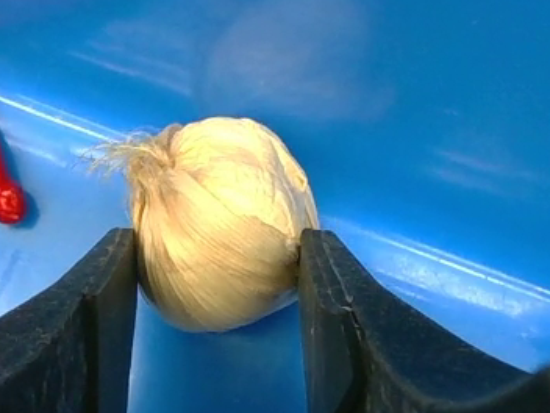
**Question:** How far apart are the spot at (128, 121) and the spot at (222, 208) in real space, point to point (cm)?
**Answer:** approximately 5.6 centimetres

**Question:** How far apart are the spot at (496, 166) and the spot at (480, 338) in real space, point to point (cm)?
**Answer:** approximately 5.2 centimetres

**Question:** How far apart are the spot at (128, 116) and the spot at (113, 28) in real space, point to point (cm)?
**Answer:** approximately 3.7 centimetres

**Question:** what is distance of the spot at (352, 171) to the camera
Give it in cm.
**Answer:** approximately 16.0 centimetres

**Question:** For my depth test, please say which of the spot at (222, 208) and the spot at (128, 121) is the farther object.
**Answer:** the spot at (128, 121)

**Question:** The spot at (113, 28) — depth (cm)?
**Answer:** approximately 14.2 centimetres

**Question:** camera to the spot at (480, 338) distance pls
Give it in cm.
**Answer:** approximately 17.1 centimetres

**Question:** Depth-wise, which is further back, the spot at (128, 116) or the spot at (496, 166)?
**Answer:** the spot at (128, 116)

